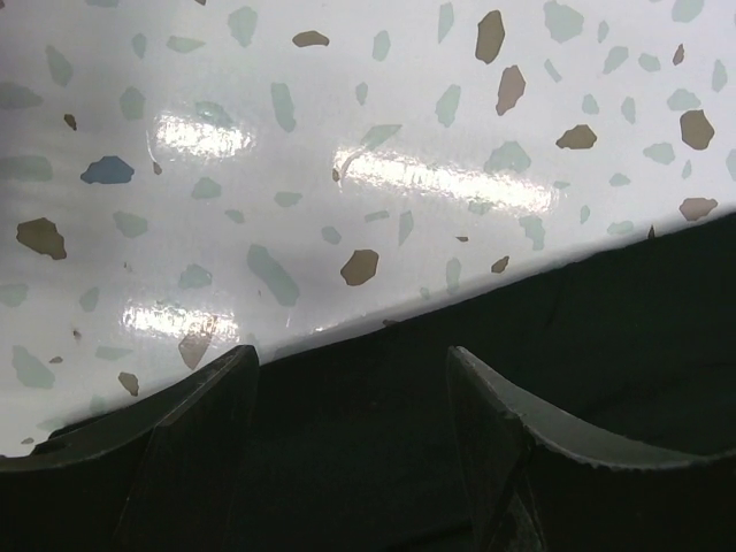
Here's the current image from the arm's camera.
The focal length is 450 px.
<question>distance camera the point at (47, 298)
A rough figure will do.</question>
<answer>approx. 186 millimetres</answer>
<question>Can you measure the point at (391, 441) to the point at (489, 437)? A rough figure will do.</question>
<answer>approx. 135 millimetres</answer>
<question>What distance is the point at (397, 358) from the camera at? A rough figure will do.</question>
<answer>approx. 214 millimetres</answer>
<question>Ranking the point at (489, 437) and the point at (391, 441) by distance from the camera, which comes out farther?</question>
<answer>the point at (391, 441)</answer>
<question>Need depth of the point at (22, 398) from the camera. A rough figure will do.</question>
<answer>approx. 195 millimetres</answer>
<question>Depth to the point at (199, 280), please. A rough figure will do.</question>
<answer>approx. 194 millimetres</answer>
